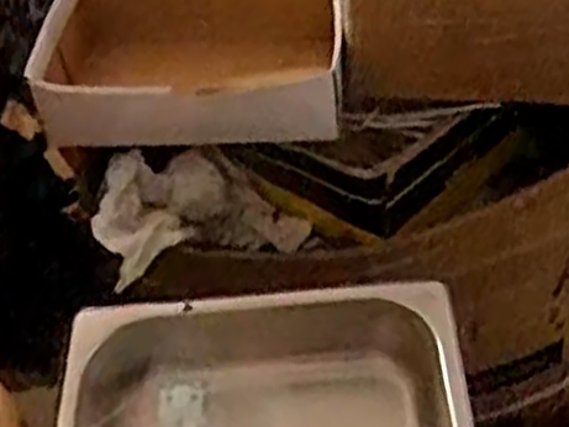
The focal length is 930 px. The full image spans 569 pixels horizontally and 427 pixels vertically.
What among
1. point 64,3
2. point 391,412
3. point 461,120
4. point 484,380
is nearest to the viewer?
point 391,412

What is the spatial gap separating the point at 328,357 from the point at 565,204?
9.32 inches

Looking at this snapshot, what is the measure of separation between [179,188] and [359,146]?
155 mm

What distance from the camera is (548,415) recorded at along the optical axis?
0.955 meters

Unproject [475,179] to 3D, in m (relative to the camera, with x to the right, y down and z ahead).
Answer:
(0.167, -0.029, 0.796)

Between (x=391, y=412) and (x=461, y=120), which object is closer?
(x=391, y=412)

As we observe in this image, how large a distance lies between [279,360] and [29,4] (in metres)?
0.954

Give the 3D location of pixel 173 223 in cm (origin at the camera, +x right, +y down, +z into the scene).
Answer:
(-8.6, 0.8, 74.4)

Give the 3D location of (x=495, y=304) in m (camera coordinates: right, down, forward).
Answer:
(0.192, 0.083, 0.836)

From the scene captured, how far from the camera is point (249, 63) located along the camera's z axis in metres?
0.803

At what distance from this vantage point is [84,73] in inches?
31.60

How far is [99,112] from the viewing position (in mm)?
717

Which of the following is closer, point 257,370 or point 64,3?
point 257,370

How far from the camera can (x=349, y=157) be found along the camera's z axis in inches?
30.70

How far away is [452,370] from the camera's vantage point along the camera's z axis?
2.012 ft

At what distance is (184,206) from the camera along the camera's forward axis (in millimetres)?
805

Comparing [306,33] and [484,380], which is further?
[484,380]

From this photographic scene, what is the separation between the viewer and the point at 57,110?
722mm

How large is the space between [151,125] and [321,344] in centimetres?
21.2

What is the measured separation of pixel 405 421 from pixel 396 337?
6.0 cm

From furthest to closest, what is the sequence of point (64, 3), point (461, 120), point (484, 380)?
point (484, 380)
point (64, 3)
point (461, 120)

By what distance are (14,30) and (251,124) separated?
0.871 m

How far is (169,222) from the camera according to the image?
0.742 m
